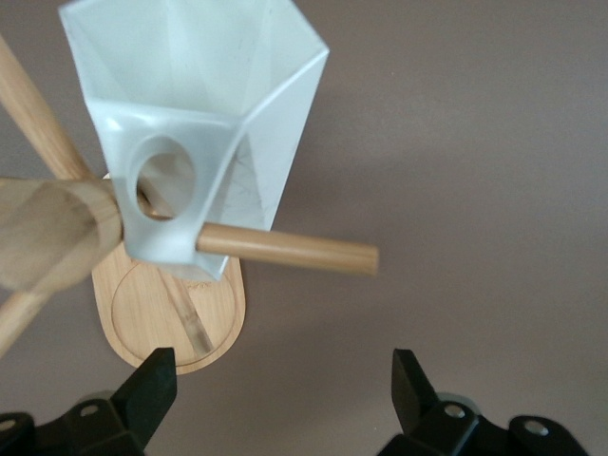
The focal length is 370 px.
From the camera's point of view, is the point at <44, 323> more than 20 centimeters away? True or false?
True
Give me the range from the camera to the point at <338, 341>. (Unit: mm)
Close to 438 millimeters.
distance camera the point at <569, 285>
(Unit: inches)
Its depth is about 21 inches.
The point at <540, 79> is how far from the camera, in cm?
Maybe 47 centimeters.
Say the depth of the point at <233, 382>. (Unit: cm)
About 41 centimeters.
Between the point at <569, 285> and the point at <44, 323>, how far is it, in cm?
Around 66 centimeters.
